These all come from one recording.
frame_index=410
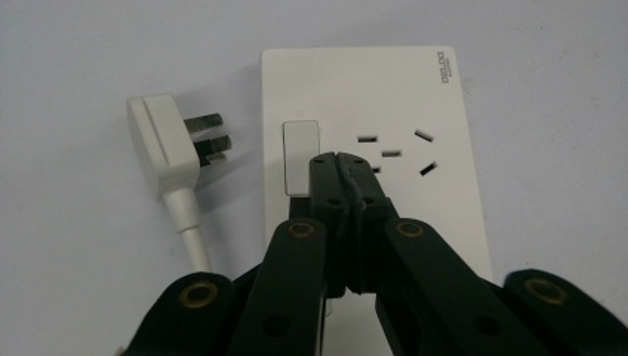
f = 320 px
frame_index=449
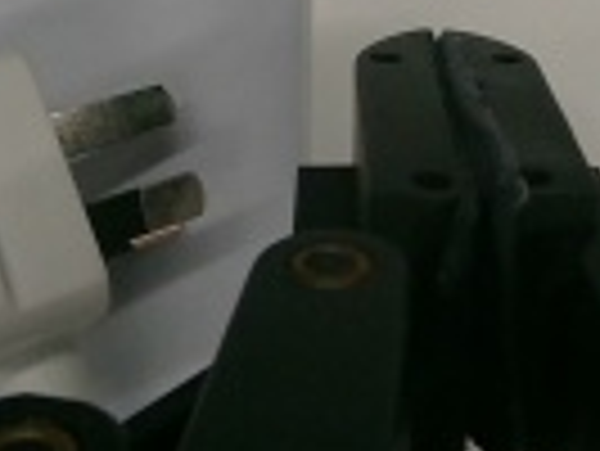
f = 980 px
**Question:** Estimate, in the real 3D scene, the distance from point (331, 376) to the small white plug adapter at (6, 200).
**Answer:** 62 millimetres

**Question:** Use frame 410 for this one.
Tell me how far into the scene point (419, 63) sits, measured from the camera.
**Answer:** 138 millimetres

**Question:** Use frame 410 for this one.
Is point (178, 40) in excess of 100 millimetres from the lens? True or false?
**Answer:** true

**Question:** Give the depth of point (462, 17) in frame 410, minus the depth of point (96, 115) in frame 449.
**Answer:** 36 millimetres

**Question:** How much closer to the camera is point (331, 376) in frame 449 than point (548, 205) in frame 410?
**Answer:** 88 millimetres

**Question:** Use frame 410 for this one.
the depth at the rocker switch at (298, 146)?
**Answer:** 126 millimetres

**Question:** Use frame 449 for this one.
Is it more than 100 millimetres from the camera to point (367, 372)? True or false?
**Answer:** false

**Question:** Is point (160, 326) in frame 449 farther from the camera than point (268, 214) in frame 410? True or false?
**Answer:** true

